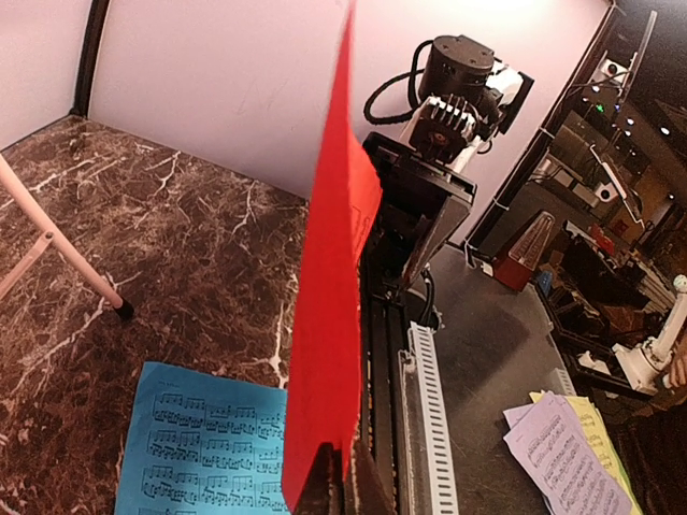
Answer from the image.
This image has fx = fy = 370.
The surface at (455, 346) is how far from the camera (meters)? About 0.581 m.
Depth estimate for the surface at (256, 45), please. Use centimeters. About 64.2 cm.
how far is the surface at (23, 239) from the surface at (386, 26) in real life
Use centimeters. About 70.2 cm.
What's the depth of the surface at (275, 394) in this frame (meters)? About 0.383 m.
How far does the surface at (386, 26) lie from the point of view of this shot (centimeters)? About 60.7 cm.
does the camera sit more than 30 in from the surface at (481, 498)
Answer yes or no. No.
